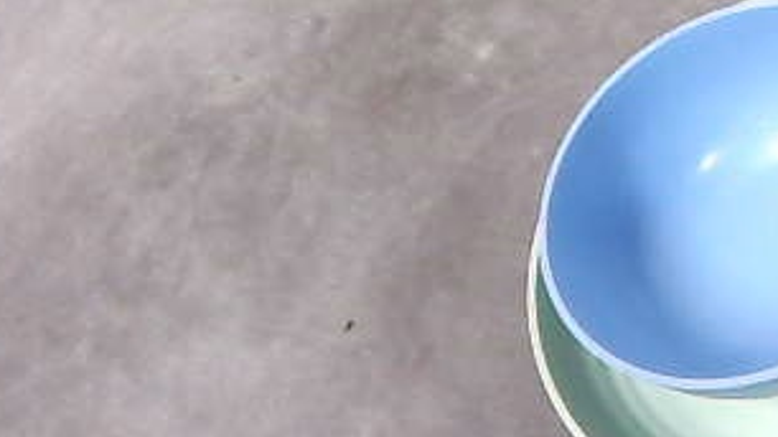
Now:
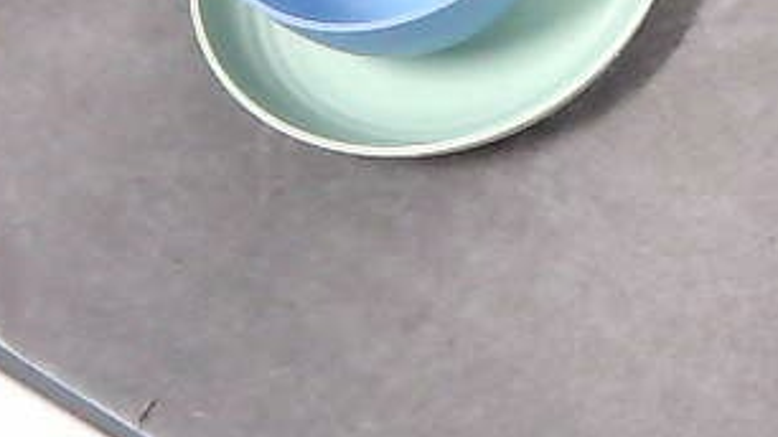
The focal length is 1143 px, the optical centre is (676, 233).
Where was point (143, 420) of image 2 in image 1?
out of view
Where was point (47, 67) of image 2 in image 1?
[173, 386]
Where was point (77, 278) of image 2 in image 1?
out of view
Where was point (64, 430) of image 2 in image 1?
out of view
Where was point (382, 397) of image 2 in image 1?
out of view
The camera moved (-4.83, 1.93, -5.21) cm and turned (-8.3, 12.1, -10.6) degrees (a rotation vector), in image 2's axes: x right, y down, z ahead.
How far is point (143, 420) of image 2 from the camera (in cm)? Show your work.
In image 1: out of view, so can't triangulate
Depth ≈ 42.2 cm
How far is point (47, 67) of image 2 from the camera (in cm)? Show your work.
In image 1: (173, 386)
Lens distortion: small
With the camera's turn undone = (173, 386) rotated by (8.3, -12.1, 10.6) degrees = (-154, 98)
Disparity in x = -154 − 47 = -201 px
Pixels from centre = -154 − 676 = -830 px
Depth = (focal length × move right − pixels from centre × move ahead) / disparity = (1143 × (-4.83) − (-830) × (-5.21)) / (-201) = (-5520.69 − 4324.3) / (-201) = -9844.99 / (-201) = 49.0 cm
